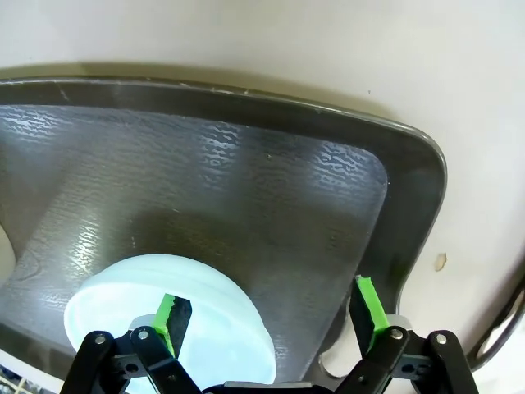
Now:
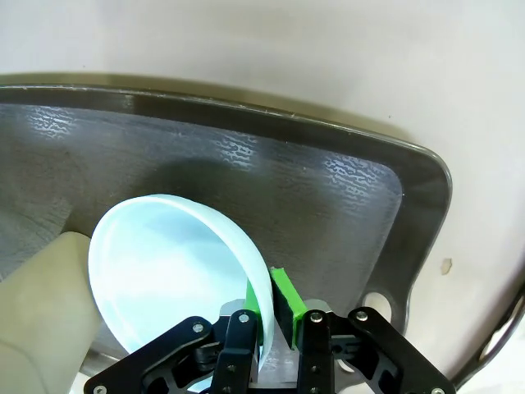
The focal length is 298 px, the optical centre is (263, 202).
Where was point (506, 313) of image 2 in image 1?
[505, 308]
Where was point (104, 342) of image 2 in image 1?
hidden
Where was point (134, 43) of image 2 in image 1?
[77, 27]
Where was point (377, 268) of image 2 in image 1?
[361, 268]
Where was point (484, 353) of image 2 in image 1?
[481, 351]
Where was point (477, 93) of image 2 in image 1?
[472, 66]
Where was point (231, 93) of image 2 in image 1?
[182, 73]
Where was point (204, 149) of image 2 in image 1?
[155, 140]
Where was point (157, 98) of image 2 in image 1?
[95, 85]
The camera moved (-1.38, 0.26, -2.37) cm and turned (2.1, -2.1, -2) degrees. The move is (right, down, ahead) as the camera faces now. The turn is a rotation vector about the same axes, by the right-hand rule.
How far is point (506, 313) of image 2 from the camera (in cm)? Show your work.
Match in image 1: (505, 308)
Lens distortion: too large to triangulate
Estimated depth: about 20.2 cm
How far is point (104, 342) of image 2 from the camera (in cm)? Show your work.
Match in image 1: hidden, so can't triangulate
Estimated depth: about 24.9 cm
